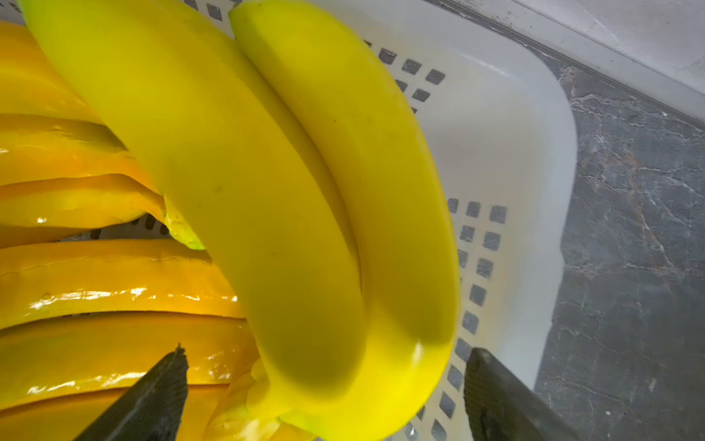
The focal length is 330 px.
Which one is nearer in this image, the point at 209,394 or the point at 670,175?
the point at 209,394

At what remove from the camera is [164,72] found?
79mm

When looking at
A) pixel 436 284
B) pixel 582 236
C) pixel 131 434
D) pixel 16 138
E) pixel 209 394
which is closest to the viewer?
pixel 131 434

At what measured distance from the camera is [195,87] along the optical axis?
79 mm

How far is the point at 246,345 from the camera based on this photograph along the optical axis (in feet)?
0.52

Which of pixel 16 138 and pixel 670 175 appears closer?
pixel 16 138

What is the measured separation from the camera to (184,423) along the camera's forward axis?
15.5 centimetres

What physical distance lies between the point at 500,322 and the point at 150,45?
0.460 feet

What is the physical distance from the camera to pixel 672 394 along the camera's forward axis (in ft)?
0.86

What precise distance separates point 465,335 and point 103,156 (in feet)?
0.53

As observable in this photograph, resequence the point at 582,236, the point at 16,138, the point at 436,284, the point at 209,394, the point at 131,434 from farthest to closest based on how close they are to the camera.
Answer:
1. the point at 582,236
2. the point at 209,394
3. the point at 16,138
4. the point at 436,284
5. the point at 131,434

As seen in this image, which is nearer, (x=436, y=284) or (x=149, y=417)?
(x=149, y=417)

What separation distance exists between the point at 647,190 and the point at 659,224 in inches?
0.97

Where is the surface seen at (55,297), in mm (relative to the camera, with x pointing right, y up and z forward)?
(-131, -31, 138)

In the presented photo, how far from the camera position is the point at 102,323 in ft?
0.48

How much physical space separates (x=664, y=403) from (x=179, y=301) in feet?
1.08

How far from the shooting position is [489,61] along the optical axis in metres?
0.12

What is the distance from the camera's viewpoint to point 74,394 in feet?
0.48

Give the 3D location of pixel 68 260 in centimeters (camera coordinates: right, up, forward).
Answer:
(-12.8, -1.6, 14.0)

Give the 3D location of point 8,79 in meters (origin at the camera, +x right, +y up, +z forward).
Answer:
(-0.131, 0.050, 0.111)

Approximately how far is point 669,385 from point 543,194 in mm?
233

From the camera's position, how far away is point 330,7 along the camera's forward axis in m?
0.11

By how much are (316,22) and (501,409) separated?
10.7cm
